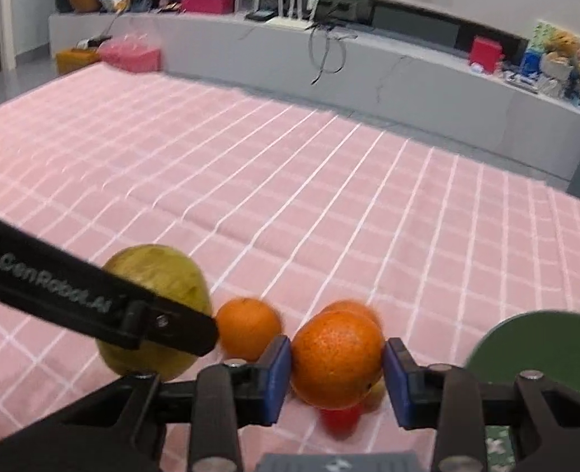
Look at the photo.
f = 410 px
Prompt: Locate an orange with one point.
Response: (x=337, y=357)

Prompt: What's the distance between the surface at (x=392, y=218) and the surface at (x=225, y=291), in cm? Digits only.
Response: 18.8

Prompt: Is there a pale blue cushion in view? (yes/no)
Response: no

